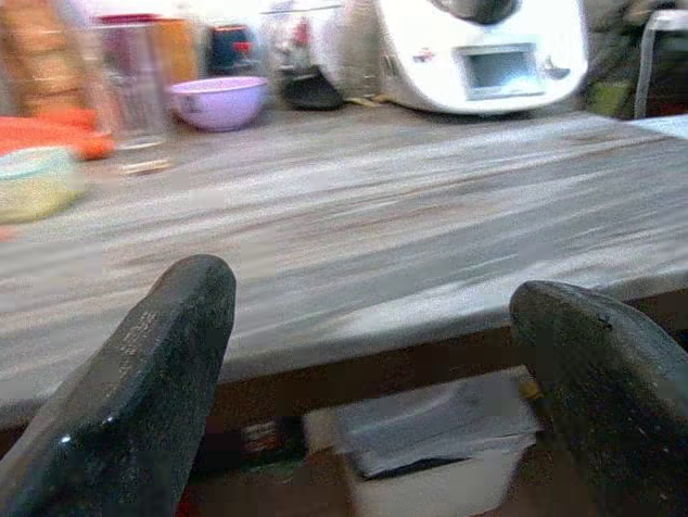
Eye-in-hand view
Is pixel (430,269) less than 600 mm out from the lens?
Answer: Yes
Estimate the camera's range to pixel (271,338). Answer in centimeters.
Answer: Approximately 22.1 cm.
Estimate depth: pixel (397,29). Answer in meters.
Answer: I'd estimate 0.587 m.
